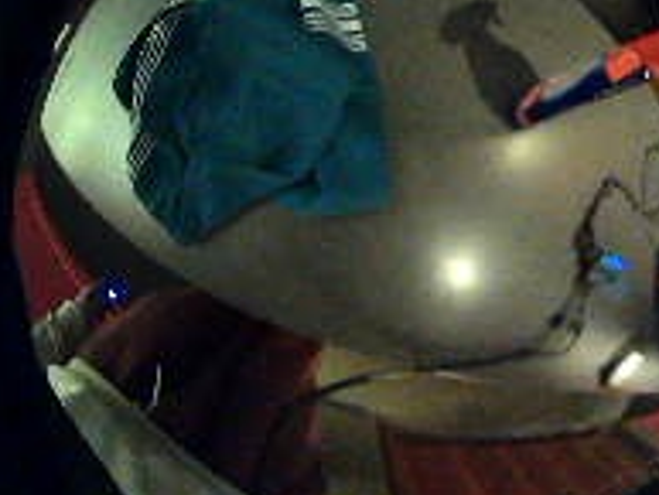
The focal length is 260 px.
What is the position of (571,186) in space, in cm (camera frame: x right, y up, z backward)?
(32.9, 8.3, -24.5)

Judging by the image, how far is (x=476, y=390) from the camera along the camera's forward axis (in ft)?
4.363

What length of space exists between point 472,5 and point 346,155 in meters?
0.267

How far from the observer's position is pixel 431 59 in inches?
9.23

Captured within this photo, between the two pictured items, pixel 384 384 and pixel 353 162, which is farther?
pixel 384 384

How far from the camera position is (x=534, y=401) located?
1230mm

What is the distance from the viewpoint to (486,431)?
1.330 meters

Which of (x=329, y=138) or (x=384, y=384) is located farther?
(x=384, y=384)

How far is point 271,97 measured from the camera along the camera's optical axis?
24.3 centimetres

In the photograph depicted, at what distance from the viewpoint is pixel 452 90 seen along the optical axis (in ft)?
0.789

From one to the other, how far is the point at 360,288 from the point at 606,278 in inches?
15.50

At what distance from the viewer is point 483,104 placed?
239mm

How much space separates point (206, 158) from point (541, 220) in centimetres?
41.3

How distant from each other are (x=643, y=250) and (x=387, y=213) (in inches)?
20.40

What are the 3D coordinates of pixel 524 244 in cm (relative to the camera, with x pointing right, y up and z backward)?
(24.9, 0.0, -27.2)

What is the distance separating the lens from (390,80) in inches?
9.72

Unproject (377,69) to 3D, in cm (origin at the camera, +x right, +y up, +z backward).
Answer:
(4.1, 19.7, -24.5)

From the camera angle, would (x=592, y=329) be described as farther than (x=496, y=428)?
No

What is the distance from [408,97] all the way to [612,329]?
567mm

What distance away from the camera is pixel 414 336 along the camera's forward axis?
31.5 cm

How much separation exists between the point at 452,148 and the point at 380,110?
9.3cm
